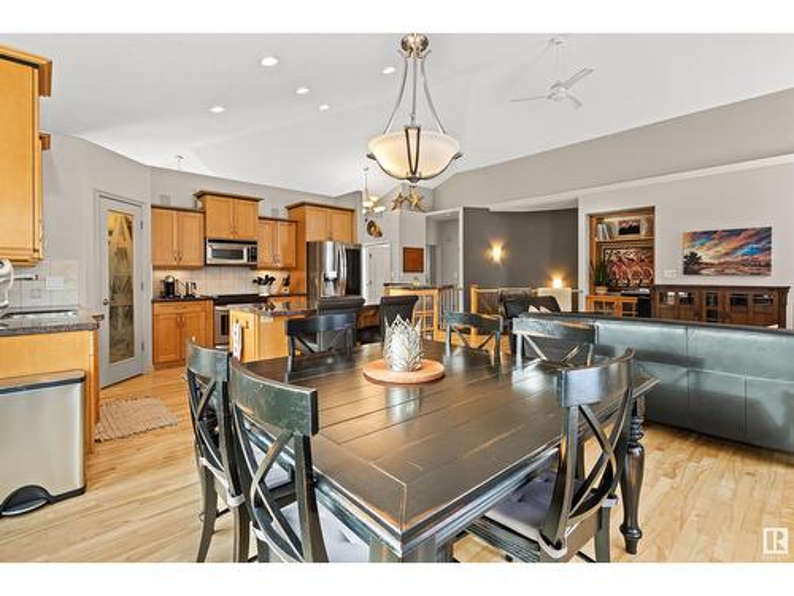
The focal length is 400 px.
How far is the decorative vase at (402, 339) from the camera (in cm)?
185.0
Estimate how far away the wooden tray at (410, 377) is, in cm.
177.7
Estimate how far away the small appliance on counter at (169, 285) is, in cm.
557.0
